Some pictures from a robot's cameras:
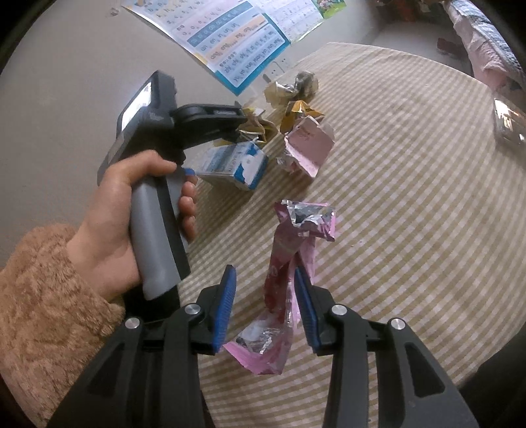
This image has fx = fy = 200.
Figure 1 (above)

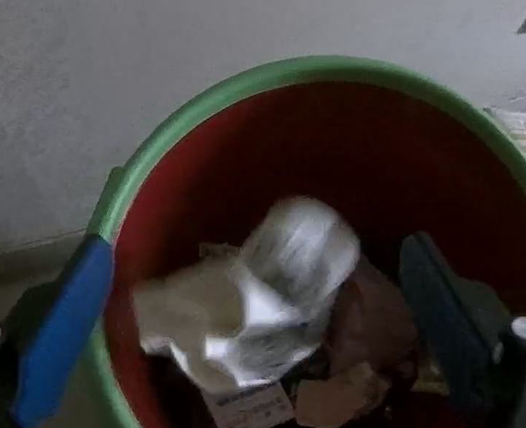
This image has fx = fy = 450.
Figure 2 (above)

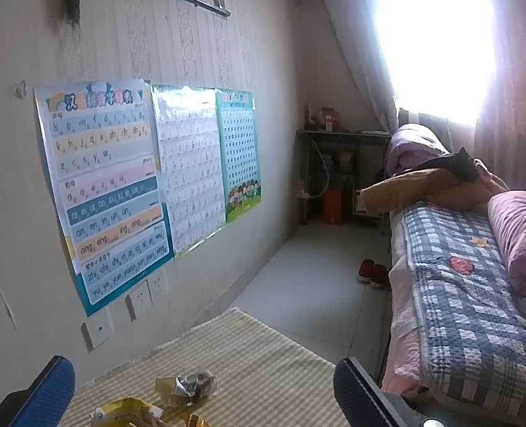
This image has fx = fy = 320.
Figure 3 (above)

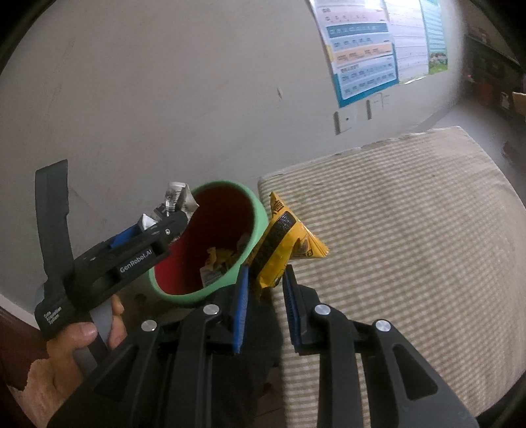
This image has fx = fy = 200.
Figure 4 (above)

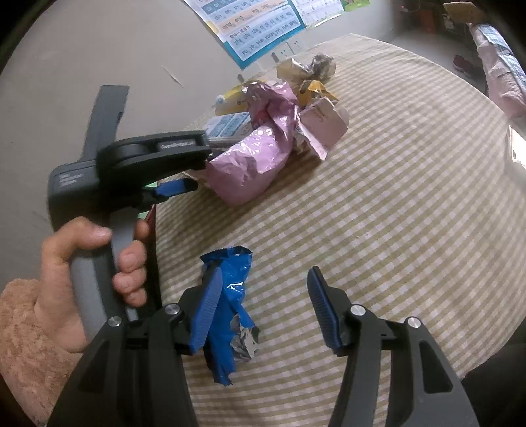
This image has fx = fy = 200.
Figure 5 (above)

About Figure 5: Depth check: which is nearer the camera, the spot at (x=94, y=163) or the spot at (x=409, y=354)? the spot at (x=409, y=354)
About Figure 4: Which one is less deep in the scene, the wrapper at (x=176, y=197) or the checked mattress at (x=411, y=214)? the wrapper
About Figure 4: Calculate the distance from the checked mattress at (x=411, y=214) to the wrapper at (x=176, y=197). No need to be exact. 32 cm
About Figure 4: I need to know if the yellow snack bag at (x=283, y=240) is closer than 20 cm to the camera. yes
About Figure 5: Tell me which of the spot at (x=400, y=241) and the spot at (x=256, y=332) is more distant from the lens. the spot at (x=256, y=332)
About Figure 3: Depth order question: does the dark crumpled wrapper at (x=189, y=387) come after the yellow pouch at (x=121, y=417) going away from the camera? yes
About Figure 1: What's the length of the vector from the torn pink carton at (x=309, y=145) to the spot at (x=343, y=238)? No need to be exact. 10 cm
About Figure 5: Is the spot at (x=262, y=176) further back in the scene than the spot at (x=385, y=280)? yes
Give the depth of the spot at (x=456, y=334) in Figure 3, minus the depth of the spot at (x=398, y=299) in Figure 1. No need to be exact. 35 cm
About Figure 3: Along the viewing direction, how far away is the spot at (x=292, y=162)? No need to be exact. 226 cm
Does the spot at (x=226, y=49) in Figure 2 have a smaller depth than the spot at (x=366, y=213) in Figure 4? no
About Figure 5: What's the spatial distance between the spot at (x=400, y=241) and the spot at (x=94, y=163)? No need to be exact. 22 cm
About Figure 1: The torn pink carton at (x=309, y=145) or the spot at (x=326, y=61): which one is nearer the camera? the torn pink carton at (x=309, y=145)
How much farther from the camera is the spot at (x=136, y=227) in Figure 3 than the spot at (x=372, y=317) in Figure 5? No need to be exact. 81 cm
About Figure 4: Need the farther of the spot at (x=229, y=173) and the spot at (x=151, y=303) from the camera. the spot at (x=151, y=303)
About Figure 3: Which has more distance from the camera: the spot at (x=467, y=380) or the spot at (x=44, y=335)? the spot at (x=44, y=335)
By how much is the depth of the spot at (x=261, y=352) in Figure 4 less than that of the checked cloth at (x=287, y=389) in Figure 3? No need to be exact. 25 cm
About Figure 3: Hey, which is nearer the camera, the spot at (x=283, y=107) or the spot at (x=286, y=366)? the spot at (x=286, y=366)
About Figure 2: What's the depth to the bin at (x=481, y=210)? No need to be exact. 25 cm
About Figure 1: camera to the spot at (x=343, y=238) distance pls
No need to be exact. 16 cm
